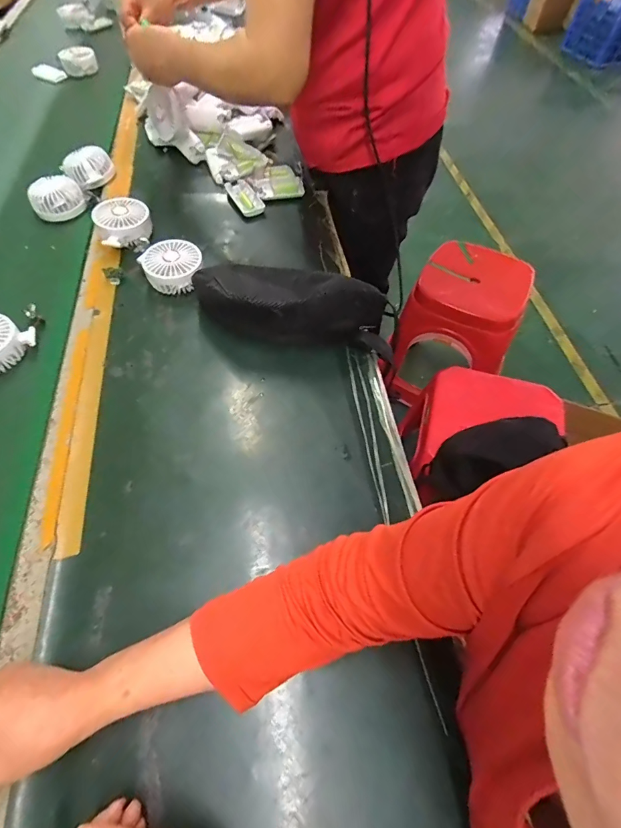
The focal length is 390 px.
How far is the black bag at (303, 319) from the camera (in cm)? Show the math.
Opposite edges: (193, 291), (381, 320)
Physical size ~ 27.4 cm
Size in pixels = sqrt((381 - 193)**2 + (320 - 291)**2) = 190 px
Distance from the camera = focal length * physical size / size in pixels = 390 * 27.4 / 190 = 56.2 cm
